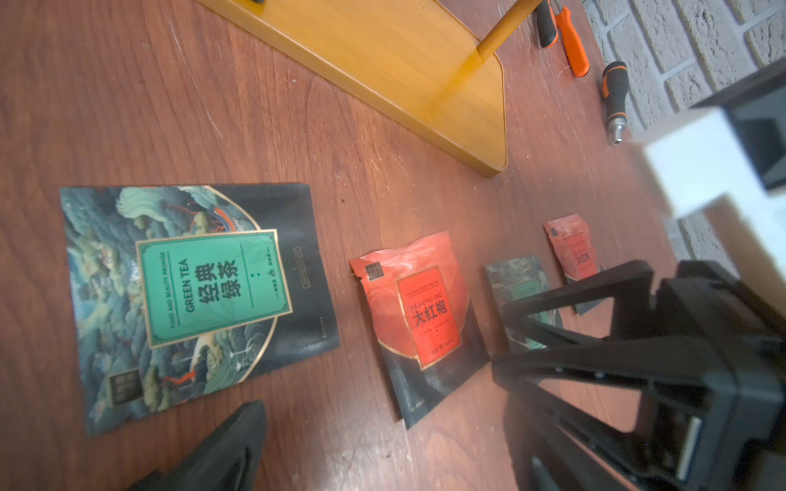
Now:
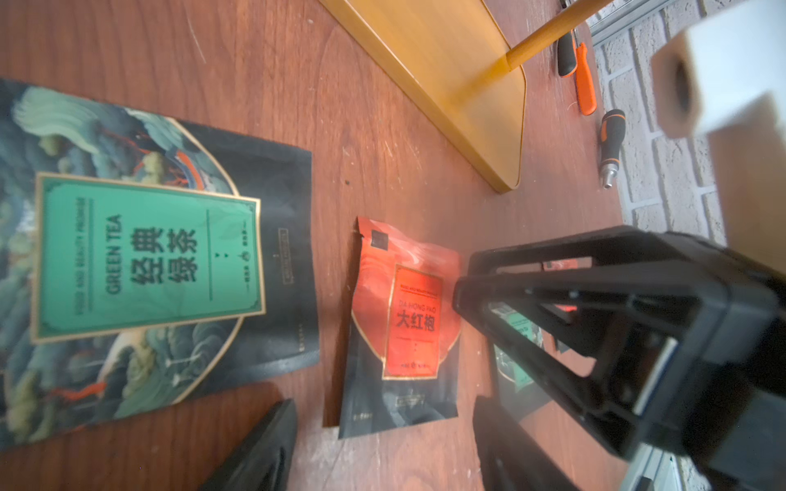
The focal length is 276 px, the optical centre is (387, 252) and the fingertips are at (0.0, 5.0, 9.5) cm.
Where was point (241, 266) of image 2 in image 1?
[270, 280]
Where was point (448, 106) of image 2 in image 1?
[424, 115]
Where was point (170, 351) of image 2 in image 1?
[232, 346]
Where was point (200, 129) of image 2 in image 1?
[226, 187]
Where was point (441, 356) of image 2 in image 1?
[460, 325]
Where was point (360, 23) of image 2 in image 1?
[334, 70]
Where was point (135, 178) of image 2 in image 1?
[191, 232]
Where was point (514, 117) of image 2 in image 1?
[494, 105]
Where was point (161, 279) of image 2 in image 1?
[218, 297]
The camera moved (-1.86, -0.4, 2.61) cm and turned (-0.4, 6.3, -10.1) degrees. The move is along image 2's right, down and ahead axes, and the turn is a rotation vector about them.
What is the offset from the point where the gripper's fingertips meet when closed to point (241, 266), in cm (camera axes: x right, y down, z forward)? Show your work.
Same point in image 1: (270, 280)
Lens distortion: small, but non-square pixels can throw off triangulation
Depth ≈ 9.2 cm
Right of the camera = (x - centre x) · depth / focal length = (241 - 387) · 9.2 / 276 = -4.9 cm
Down from the camera = (y - centre y) · depth / focal length = (266 - 252) · 9.2 / 276 = 0.5 cm
From the fingertips = (right, down, depth) - fingertips = (-4.9, 0.5, 9.2) - (0.0, 5.0, 9.5) = (-4.9, -4.5, -0.3) cm
If I closed now, would that point be between the fingertips? no
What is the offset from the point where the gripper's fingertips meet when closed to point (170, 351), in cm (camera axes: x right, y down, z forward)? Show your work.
Same point in image 1: (232, 346)
Lens distortion: small
Corrected for the turn = (232, 346) rotated by (0.4, -6.3, 10.1) degrees = (174, 317)
Shift in y = 317 - 351 = -34 px
Pixels from centre = 317 - 252 = 65 px
Depth = (focal length · move down - pixels from centre · move ahead) / shift = (276 · (-0.4) - 65 · 2.61) / (-34) = (-110.4 - 169.65) / (-34) = -280.05 / (-34) = 8.2 cm
Right of the camera ≈ -6.5 cm
Down from the camera ≈ 2.8 cm
From the fingertips = (right, down, depth) - fingertips = (-6.5, 2.8, 8.2) - (0.0, 5.0, 9.5) = (-6.5, -2.2, -1.3) cm
If I closed now, would that point be between the fingertips? no
